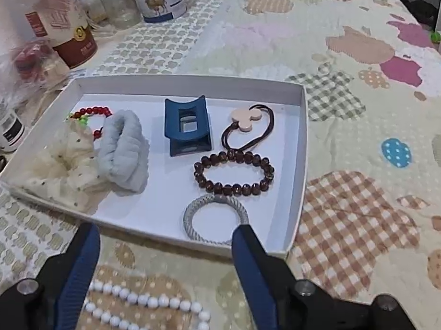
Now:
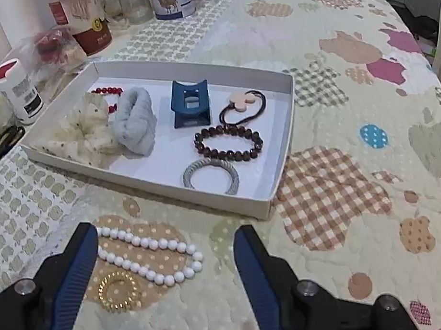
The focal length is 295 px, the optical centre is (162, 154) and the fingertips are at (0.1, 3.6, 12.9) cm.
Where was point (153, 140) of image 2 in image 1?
[146, 173]
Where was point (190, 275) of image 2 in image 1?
out of view
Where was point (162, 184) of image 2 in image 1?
[160, 233]
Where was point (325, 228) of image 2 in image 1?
[348, 272]
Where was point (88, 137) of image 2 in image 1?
[71, 173]
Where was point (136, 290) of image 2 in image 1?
out of view
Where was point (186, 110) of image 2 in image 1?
[183, 135]
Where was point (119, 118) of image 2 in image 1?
[104, 150]
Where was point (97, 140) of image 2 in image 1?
[82, 177]
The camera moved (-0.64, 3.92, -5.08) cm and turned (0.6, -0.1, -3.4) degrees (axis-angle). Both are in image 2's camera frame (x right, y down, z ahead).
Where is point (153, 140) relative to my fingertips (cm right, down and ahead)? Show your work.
Same point in image 1: (146, 173)
Lens distortion: small
With the camera's turn undone = (146, 173) rotated by (-0.6, 0.1, 3.4) degrees = (145, 175)
Shift in y = 175 - 140 = 35 px
Pixels from centre = 175 - 154 = 21 px
Depth = (focal length · move down - pixels from centre · move ahead) / shift = (295 · 3.92 - 21 · (-5.08)) / 35 = (1156.4 - (-106.68)) / 35 = 1263.08 / 35 = 36.1 cm
Right of the camera = (x - centre x) · depth / focal length = (153 - 162) · 36.1 / 295 = -1.1 cm
Down from the camera = (y - centre y) · depth / focal length = (140 - 154) · 36.1 / 295 = -1.7 cm
Offset = (right, down, depth) - fingertips = (-1.1, -1.7, 36.1) - (0.1, 3.6, 12.9) = (-1.2, -5.3, 23.2) cm
Between the fingers? no
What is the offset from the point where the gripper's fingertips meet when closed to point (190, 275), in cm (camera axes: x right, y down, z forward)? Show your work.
Same point in image 1: out of view, so can't triangulate
Depth ≈ 24.4 cm
Right of the camera ≈ 2.5 cm
Down from the camera ≈ 10.7 cm
Offset = (right, down, depth) - fingertips = (2.5, 10.7, 24.4) - (0.1, 3.6, 12.9) = (2.4, 7.1, 11.5) cm
Between the fingers? no
